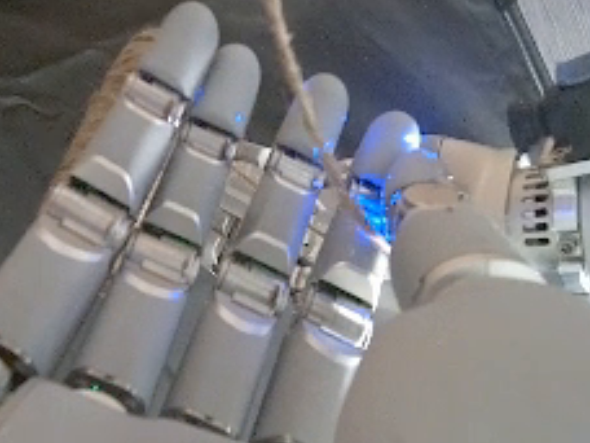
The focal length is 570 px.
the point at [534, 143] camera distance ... 23.3 cm
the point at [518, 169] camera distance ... 24.7 cm
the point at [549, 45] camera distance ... 207.2 cm
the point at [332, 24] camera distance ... 81.1 cm
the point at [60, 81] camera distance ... 53.9 cm
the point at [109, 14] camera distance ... 60.3 cm
